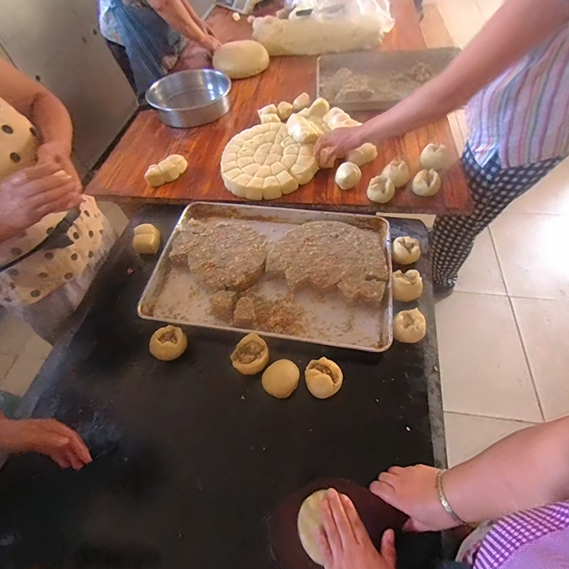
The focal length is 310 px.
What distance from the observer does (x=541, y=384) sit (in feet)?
4.417

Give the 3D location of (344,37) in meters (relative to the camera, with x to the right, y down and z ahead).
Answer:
(0.280, -1.161, 1.451)

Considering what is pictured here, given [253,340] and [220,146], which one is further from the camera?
[220,146]

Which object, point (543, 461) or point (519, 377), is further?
point (519, 377)

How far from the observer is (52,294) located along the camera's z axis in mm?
762

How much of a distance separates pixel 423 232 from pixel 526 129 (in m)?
0.342

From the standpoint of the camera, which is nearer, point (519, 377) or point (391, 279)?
point (391, 279)

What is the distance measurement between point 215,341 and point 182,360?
0.289 ft

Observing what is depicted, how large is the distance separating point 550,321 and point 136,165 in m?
1.918

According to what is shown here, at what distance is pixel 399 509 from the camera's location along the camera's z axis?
49.5 cm

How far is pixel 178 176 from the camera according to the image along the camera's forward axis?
1.027m

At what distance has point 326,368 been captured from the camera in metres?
0.641

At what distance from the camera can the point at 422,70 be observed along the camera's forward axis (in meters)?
1.317

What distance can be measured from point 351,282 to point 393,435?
0.339 meters

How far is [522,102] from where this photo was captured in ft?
2.410

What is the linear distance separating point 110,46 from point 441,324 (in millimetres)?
1951

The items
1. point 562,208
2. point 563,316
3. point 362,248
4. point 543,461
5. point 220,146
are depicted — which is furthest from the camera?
point 562,208

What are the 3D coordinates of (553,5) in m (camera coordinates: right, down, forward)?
(0.482, -0.499, 0.551)

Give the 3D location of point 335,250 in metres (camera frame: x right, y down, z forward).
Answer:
(0.133, -0.088, 0.801)

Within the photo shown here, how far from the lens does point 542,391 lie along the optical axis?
133.3cm

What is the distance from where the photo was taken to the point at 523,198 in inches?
77.25

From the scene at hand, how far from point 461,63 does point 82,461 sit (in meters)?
1.115

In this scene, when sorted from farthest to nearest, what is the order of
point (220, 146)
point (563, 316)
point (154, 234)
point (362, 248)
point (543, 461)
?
point (563, 316) > point (220, 146) > point (154, 234) > point (362, 248) > point (543, 461)
